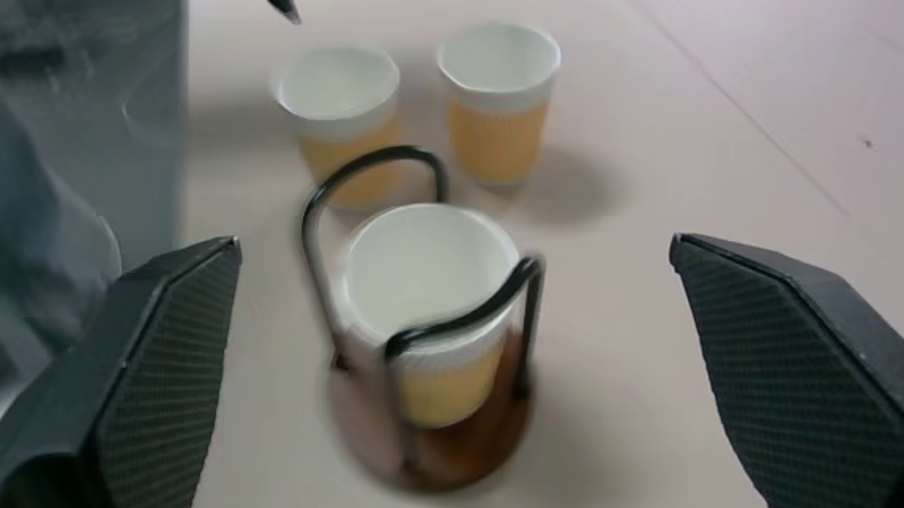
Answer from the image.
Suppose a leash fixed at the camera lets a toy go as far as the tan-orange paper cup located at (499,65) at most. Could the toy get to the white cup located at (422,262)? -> yes
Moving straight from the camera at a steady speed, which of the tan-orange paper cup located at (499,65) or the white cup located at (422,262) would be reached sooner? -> the white cup
